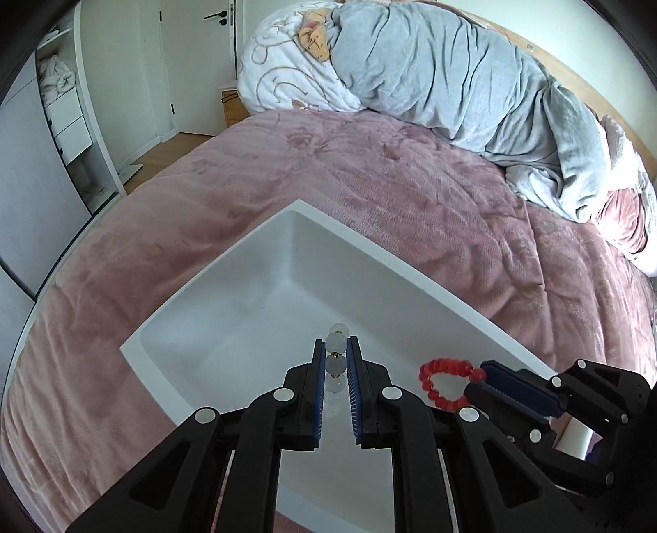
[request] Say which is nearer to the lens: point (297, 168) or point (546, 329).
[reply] point (546, 329)
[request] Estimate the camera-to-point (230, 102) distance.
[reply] approx. 93.0 cm
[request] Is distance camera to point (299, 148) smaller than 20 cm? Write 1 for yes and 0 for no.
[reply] 0
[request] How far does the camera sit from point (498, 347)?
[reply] approx. 16.0 cm
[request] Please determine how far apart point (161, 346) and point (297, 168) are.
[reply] approx. 34.1 cm
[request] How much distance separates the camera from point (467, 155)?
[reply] approx. 55.0 cm
